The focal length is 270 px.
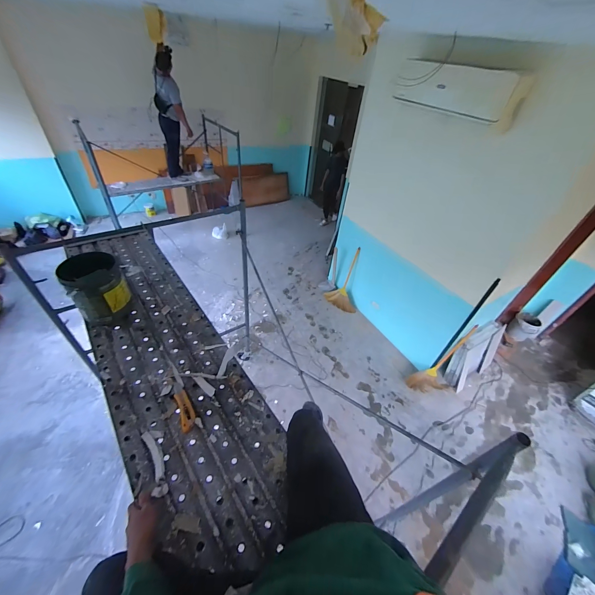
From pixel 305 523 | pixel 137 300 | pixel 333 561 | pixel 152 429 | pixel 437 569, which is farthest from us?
pixel 137 300

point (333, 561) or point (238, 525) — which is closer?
point (333, 561)

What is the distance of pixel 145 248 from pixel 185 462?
102.8cm

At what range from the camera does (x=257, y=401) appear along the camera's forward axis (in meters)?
0.82

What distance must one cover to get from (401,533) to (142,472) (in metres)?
2.23

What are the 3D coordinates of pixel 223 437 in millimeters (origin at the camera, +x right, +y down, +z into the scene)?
(-200, 380, 734)

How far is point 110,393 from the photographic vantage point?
79.9cm

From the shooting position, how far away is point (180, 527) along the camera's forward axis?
59.5 centimetres

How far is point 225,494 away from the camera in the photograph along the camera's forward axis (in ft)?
2.11

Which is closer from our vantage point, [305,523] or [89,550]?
[305,523]

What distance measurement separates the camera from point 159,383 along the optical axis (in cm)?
83.4

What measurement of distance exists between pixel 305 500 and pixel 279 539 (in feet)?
0.39

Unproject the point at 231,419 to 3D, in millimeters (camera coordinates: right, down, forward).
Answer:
(-189, 351, 777)

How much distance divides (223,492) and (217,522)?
55 mm

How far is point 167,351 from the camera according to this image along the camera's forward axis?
3.031 ft

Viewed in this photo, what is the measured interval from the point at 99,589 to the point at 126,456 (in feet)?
0.78

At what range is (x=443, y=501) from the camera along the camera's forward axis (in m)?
2.19

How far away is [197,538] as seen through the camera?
58.3 cm

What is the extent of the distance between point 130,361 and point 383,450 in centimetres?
235.8

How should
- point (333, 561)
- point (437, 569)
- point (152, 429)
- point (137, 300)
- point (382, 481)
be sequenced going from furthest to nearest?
point (382, 481), point (137, 300), point (152, 429), point (437, 569), point (333, 561)

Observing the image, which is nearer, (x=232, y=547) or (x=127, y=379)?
(x=232, y=547)

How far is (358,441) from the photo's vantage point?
8.011ft

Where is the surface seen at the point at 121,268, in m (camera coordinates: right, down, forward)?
(-0.795, -0.130, 1.224)
